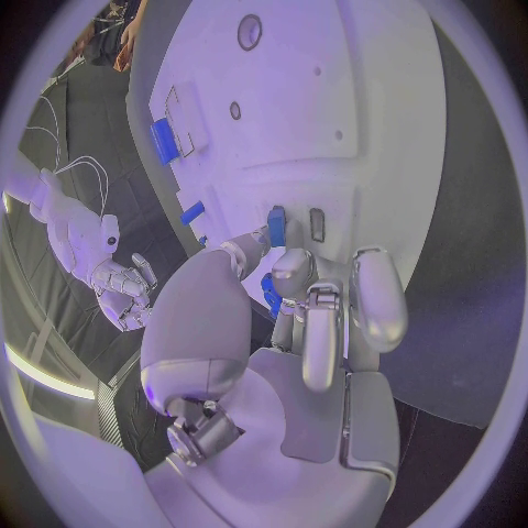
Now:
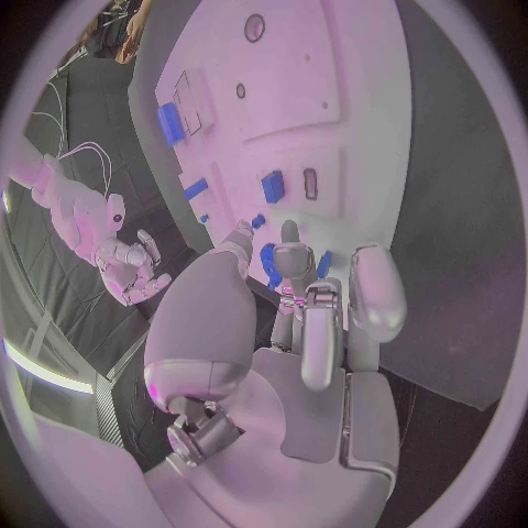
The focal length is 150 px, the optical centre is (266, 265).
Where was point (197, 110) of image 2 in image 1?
[189, 131]
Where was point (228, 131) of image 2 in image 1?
[224, 155]
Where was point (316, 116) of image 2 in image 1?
[327, 148]
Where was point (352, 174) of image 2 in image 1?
[366, 218]
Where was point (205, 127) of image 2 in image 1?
[199, 148]
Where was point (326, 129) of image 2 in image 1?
[338, 163]
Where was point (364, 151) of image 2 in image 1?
[383, 193]
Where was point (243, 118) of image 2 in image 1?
[240, 143]
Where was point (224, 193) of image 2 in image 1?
[222, 219]
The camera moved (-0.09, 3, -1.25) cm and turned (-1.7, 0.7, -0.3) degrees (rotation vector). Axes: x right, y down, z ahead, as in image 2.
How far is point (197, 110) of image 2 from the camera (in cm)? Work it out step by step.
Match in image 1: (189, 131)
Lens distortion: too large to triangulate
Depth ≈ 13.5 cm
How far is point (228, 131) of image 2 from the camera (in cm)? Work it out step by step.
Match in image 1: (224, 155)
Lens distortion: too large to triangulate
Depth ≈ 15.0 cm
